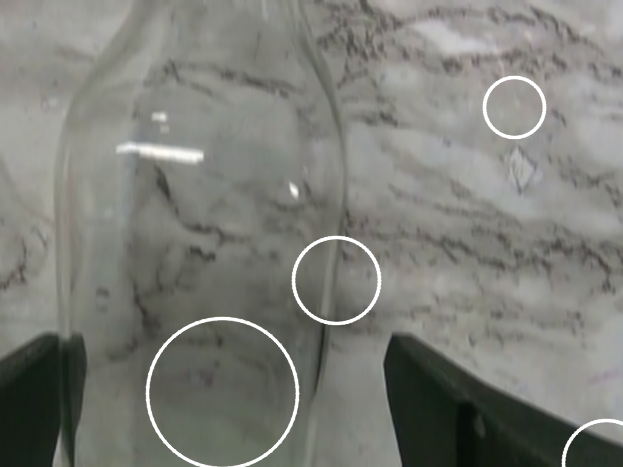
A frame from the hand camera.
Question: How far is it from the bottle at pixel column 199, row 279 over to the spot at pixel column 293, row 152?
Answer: 4.1cm.

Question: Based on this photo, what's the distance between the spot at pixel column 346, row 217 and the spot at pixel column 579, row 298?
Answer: 6.7cm.

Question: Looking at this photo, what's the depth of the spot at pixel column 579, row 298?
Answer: 17.8cm.

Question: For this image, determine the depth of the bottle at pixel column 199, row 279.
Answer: 16.8cm.

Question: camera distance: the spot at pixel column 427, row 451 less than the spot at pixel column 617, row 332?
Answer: Yes.

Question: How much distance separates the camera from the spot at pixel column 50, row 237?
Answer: 16.2cm.

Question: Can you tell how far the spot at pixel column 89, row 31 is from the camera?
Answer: 15.0cm.

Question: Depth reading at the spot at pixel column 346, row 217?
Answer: 16.7cm.

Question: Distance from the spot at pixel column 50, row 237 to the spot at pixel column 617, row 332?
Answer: 15.5cm.

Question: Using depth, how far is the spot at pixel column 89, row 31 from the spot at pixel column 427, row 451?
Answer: 12.0cm.

